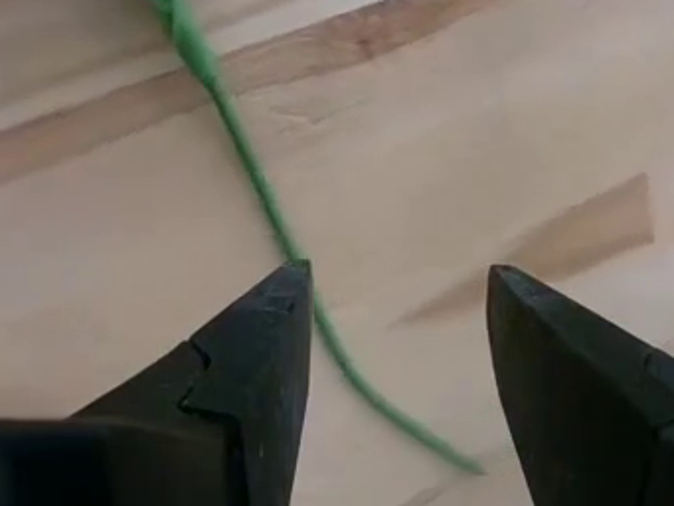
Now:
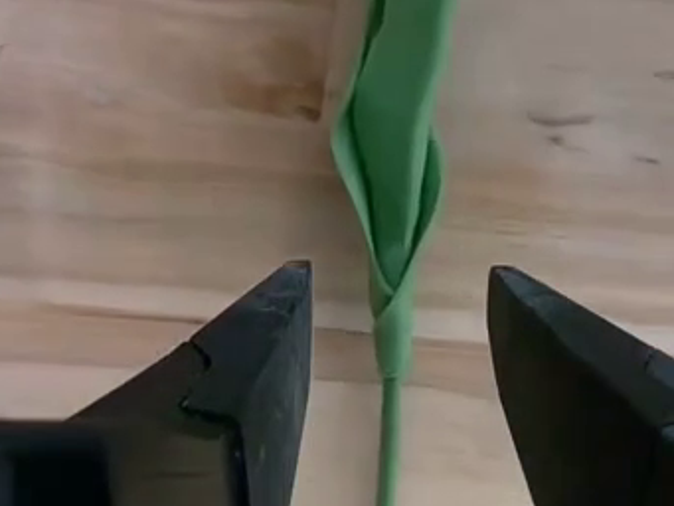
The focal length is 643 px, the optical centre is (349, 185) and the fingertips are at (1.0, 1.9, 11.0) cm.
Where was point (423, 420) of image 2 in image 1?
[258, 115]
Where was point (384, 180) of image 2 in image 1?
out of view
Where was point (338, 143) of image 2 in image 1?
out of view
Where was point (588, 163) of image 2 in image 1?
out of view
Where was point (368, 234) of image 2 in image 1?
out of view
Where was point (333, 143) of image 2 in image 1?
out of view
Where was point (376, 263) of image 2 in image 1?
out of view
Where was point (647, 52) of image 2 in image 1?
out of view
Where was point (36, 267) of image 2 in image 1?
out of view
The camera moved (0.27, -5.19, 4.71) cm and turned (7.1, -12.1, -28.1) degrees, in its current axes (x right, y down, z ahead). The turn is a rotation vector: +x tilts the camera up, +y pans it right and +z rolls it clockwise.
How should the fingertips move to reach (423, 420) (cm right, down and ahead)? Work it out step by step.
In image 1: (258, 115)
Lens distortion: small
With the camera's turn undone = (258, 115) rotated by (-7.1, 12.1, 28.1) degrees = (414, 191)
Shift in y = 191 - 420 = -229 px
Pixels from centre = 191 - 185 = 6 px
Depth = (focal length · move down - pixels from centre · move ahead) / shift = (643 · (-5.19) - 6 · 4.71) / (-229) = (-3337.17 - 28.26) / (-229) = -3365.43 / (-229) = 14.7 cm
Right of the camera = (x - centre x) · depth / focal length = (423 - 349) · 14.7 / 643 = 1.7 cm
Down from the camera = (y - centre y) · depth / focal length = (420 - 185) · 14.7 / 643 = 5.4 cm
Offset = (right, down, depth) - fingertips = (1.7, 5.4, 14.7) - (1.0, 1.9, 11.0) = (0.7, 3.5, 3.7) cm
Between the fingers? no
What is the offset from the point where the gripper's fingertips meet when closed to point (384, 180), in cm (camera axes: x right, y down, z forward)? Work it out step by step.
In image 1: out of view, so can't triangulate
Depth ≈ 12.1 cm
Right of the camera = (x - centre x) · depth / focal length = (384 - 349) · 12.1 / 643 = 0.7 cm
Down from the camera = (y - centre y) · depth / focal length = (180 - 185) · 12.1 / 643 = -0.1 cm
Offset = (right, down, depth) - fingertips = (0.7, -0.1, 12.1) - (1.0, 1.9, 11.0) = (-0.3, -2.0, 1.1) cm
Between the fingers? no
